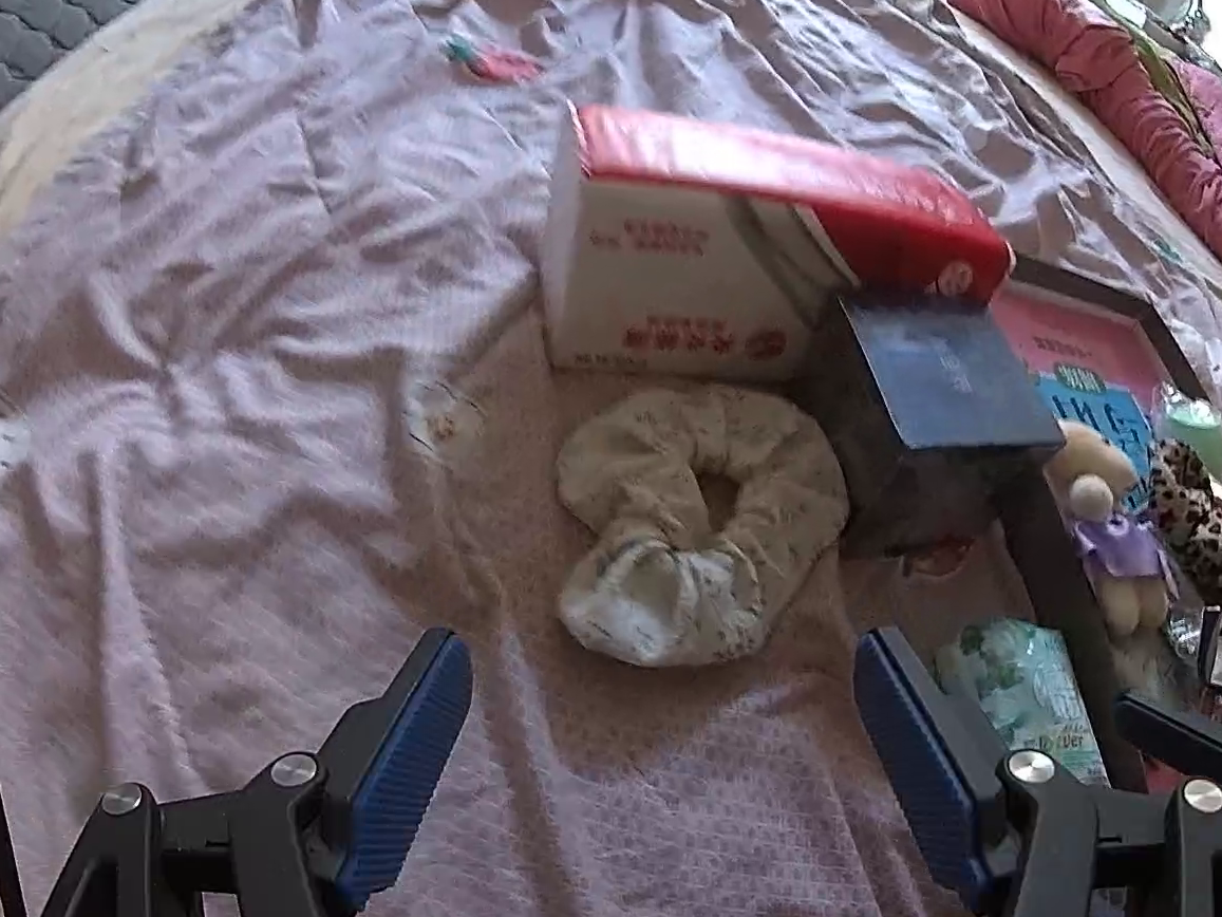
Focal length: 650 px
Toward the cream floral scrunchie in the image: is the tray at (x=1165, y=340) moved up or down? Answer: down
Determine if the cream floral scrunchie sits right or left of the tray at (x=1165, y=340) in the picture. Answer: left
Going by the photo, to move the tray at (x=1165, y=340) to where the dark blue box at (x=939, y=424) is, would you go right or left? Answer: left
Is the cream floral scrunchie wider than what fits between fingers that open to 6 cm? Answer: yes
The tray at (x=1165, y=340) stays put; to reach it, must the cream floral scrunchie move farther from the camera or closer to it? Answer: farther
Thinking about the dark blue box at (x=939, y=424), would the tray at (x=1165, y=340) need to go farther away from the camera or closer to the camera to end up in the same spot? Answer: closer
